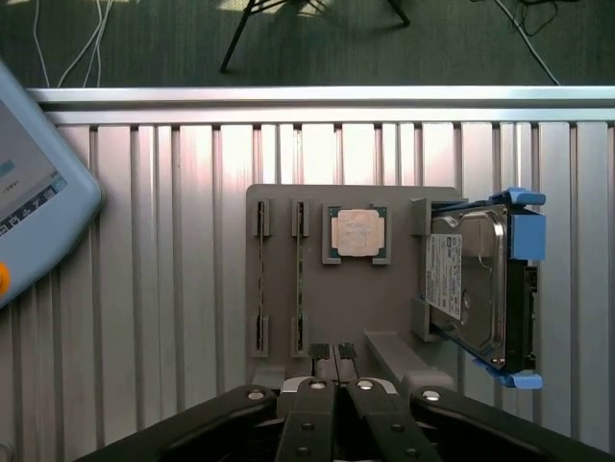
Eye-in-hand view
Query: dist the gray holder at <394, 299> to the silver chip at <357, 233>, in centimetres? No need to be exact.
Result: 8 centimetres.
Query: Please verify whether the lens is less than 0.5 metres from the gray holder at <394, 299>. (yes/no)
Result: Yes.
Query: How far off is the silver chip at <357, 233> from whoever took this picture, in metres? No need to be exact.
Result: 0.35 metres.
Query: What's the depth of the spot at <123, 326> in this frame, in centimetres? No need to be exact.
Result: 37 centimetres.
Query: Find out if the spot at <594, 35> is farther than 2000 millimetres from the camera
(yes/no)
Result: No.
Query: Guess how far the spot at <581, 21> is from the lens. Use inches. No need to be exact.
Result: 48 inches.
